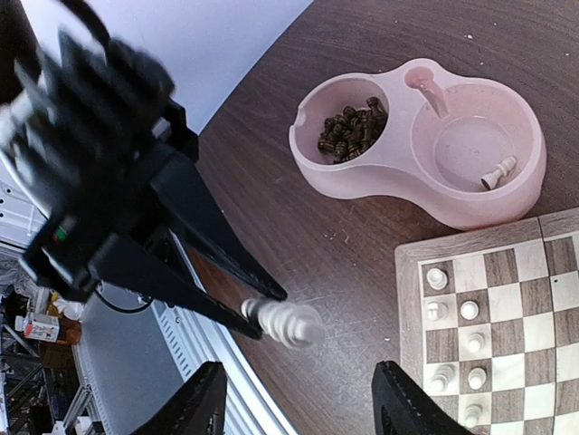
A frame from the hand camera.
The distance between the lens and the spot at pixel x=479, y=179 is 26.9 centimetres.
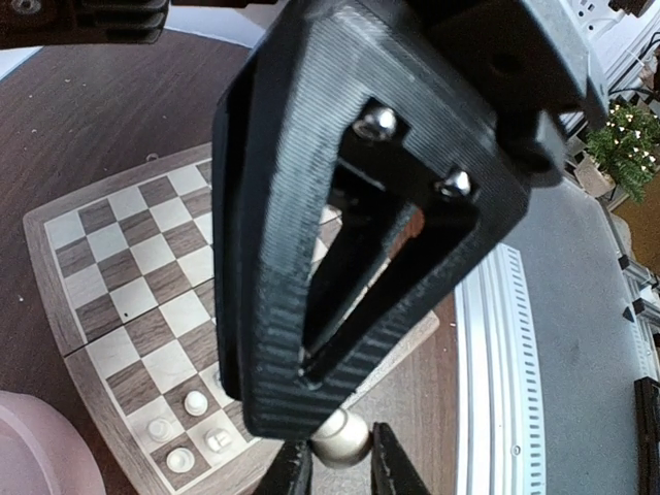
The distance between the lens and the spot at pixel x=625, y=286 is 56.6 centimetres.
